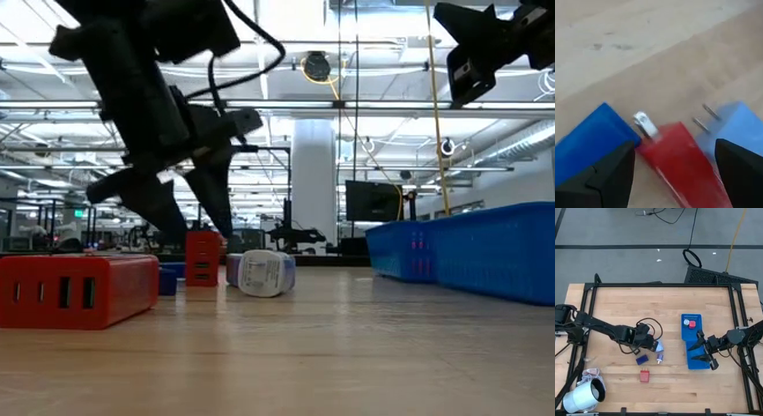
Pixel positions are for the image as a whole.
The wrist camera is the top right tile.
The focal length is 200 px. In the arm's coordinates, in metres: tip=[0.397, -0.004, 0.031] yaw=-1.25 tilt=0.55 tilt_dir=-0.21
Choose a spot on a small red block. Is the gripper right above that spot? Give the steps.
Small red block: at (679, 159)
Where the gripper would land: (673, 145)
Gap right in the image: about 0.003 m
Gap up in the image: about -0.007 m
Image right, in the arm's axes = (cos(yaw), sin(yaw)) = (cos(-1.25), sin(-1.25)) = (0.315, -0.949)
Image up, in the arm's axes = (-sin(yaw), cos(yaw)) = (0.949, 0.315)
Move = gap right * image right + gap up * image up = 0.003 * (0.315, -0.949) + (-0.007) * (0.949, 0.315) = (-0.006, -0.005) m
Goal = tip + move = (0.397, -0.004) + (-0.006, -0.005) = (0.391, -0.009) m
Distance to move = sqrt((-0.006)^2 + (-0.005)^2) = 0.008 m
Lined up (within 0.02 m)? 0.008 < 0.02, so yes
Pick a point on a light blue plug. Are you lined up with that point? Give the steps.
Light blue plug: at (746, 131)
Where the gripper would land: (673, 145)
Gap right in the image: about 0.052 m
Gap up in the image: about 0.008 m
Image right, in the arm's axes = (cos(yaw), sin(yaw)) = (cos(-1.25), sin(-1.25)) = (0.315, -0.949)
Image up, in the arm's axes = (-sin(yaw), cos(yaw)) = (0.949, 0.315)
Move = gap right * image right + gap up * image up = 0.052 * (0.315, -0.949) + 0.008 * (0.949, 0.315) = (0.024, -0.047) m
Goal = tip + move = (0.397, -0.004) + (0.024, -0.047) = (0.421, -0.051) m
Distance to move = sqrt(0.024^2 + (-0.047)^2) = 0.053 m
Lined up (within 0.02 m)? 0.053 >= 0.02, so no
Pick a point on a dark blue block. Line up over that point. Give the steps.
Dark blue block: at (577, 151)
Where the gripper would land: (673, 145)
Gap right in the image: about -0.052 m
Gap up in the image: about -0.003 m
Image right, in the arm's axes = (cos(yaw), sin(yaw)) = (cos(-1.25), sin(-1.25)) = (0.315, -0.949)
Image up, in the arm's axes = (-sin(yaw), cos(yaw)) = (0.949, 0.315)
Move = gap right * image right + gap up * image up = -0.052 * (0.315, -0.949) + (-0.003) * (0.949, 0.315) = (-0.019, 0.048) m
Goal = tip + move = (0.397, -0.004) + (-0.019, 0.048) = (0.378, 0.044) m
Distance to move = sqrt((-0.019)^2 + 0.048^2) = 0.052 m
Lined up already (within 0.02 m)? 0.052 >= 0.02, so no
